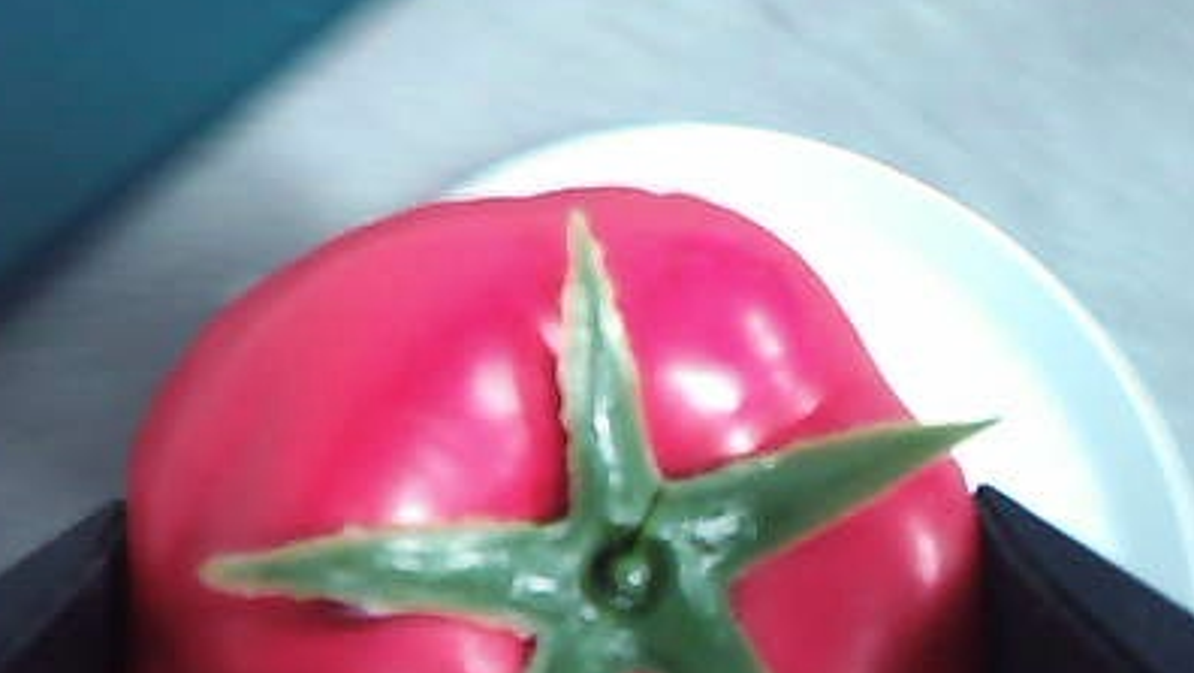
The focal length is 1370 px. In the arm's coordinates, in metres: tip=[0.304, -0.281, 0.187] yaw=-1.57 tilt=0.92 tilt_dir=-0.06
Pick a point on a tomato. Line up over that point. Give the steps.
Tomato: at (553, 568)
Where the gripper would land: (570, 532)
Gap right in the picture: about -0.003 m
Gap up in the picture: about -0.009 m
Picture right, in the arm's axes = (cos(yaw), sin(yaw)) = (cos(-1.57), sin(-1.57)) = (0.001, -1.000)
Picture up, in the arm's axes = (-sin(yaw), cos(yaw)) = (1.000, 0.001)
Move = gap right * picture right + gap up * picture up = -0.003 * (0.001, -1.000) + (-0.009) * (1.000, 0.001) = (-0.009, 0.003) m
Target = tip + move = (0.304, -0.281) + (-0.009, 0.003) = (0.295, -0.278) m
Length of the move = sqrt((-0.009)^2 + 0.003^2) = 0.009 m
Lined up before moving (within 0.02 m)? 0.009 < 0.02, so yes
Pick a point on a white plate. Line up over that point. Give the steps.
White plate: at (1080, 387)
Where the gripper would land: (570, 532)
Gap right in the picture: about 0.124 m
Gap up in the picture: about 0.085 m
Picture right, in the arm's axes = (cos(yaw), sin(yaw)) = (cos(-1.57), sin(-1.57)) = (0.001, -1.000)
Picture up, in the arm's axes = (-sin(yaw), cos(yaw)) = (1.000, 0.001)
Move = gap right * picture right + gap up * picture up = 0.124 * (0.001, -1.000) + 0.085 * (1.000, 0.001) = (0.085, -0.124) m
Target = tip + move = (0.304, -0.281) + (0.085, -0.124) = (0.389, -0.405) m
Length of the move = sqrt(0.085^2 + (-0.124)^2) = 0.150 m
Lined up before moving (within 0.02 m)? 0.150 >= 0.02, so no
